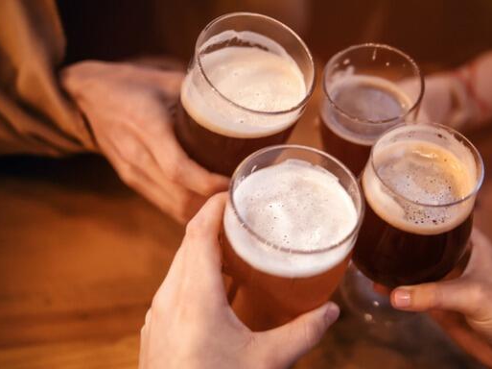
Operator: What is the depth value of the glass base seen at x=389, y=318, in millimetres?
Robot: 644
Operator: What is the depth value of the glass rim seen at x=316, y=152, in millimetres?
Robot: 558
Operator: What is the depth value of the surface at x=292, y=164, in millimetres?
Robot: 567
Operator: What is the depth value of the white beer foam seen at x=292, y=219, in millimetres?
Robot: 546
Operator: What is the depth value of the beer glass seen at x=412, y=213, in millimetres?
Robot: 546
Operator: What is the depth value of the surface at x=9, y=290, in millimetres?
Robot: 641
